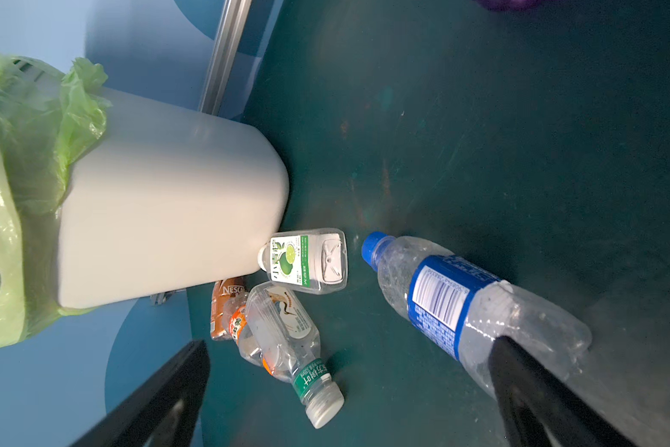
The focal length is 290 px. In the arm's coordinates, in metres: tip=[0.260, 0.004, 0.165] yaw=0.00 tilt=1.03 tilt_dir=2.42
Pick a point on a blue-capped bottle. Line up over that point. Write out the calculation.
Blue-capped bottle: at (460, 303)
Going straight down, the gripper lands at: (485, 304)
Error right in the image ≈ -0.014 m
Error up in the image ≈ -0.002 m
Image right, in the arm's axes = (cos(yaw), sin(yaw)) = (cos(0.00), sin(0.00)) = (1.000, 0.000)
Image up, in the arm's axes = (-sin(yaw), cos(yaw)) = (0.000, 1.000)
Move = error right × image right + error up × image up = -0.014 × (1.000, 0.000) + (-0.002) × (0.000, 1.000) = (-0.014, -0.002) m
New position = tip + move = (0.260, 0.004) + (-0.014, -0.002) = (0.246, 0.002) m
Length of the move = √((-0.014)² + (-0.002)²) = 0.014 m
Lined up to begin with (within 0.02 m)? 0.014 < 0.02, so yes
